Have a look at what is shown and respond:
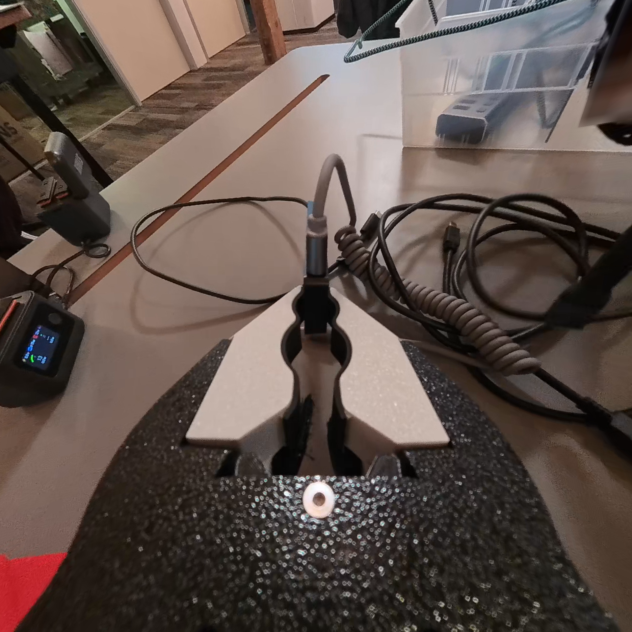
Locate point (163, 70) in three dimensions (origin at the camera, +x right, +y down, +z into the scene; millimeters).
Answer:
(-1823, -2928, 3168)

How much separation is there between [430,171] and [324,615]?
0.326 metres

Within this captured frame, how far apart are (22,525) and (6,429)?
3.19 inches

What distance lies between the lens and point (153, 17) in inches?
115.57

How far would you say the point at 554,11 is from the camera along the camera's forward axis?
0.181 metres

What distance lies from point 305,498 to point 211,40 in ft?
16.991

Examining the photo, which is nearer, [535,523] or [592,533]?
[535,523]

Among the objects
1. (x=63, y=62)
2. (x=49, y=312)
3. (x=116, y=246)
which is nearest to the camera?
(x=49, y=312)

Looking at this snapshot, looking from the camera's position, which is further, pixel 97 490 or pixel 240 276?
pixel 240 276

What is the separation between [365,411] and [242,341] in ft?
0.159

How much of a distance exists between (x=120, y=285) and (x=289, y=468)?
0.247 metres

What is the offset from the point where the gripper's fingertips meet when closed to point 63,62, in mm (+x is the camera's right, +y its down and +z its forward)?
(-3035, -3032, 3034)

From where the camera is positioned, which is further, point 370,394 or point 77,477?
point 77,477

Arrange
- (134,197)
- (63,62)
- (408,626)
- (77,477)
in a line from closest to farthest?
(408,626)
(77,477)
(134,197)
(63,62)

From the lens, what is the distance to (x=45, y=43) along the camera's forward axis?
116.42 inches

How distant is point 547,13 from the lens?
0.602 ft

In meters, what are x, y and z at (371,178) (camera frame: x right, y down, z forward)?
(0.059, -0.148, 0.286)

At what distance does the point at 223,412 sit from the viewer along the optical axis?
70 millimetres

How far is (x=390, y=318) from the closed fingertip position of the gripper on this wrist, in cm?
6.9

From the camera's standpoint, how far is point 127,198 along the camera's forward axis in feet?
1.207

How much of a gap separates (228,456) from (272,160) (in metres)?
0.372

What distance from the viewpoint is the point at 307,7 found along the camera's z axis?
3108 mm

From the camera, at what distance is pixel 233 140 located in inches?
15.86

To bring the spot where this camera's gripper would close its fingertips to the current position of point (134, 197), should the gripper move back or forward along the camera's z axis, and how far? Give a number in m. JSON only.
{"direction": "forward", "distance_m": 0.213}

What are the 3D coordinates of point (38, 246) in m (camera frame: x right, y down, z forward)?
(-0.358, -0.089, 0.342)

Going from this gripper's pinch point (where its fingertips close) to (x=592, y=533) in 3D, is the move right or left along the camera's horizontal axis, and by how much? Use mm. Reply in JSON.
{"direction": "right", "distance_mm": 121}

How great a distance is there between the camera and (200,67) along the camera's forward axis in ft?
11.169
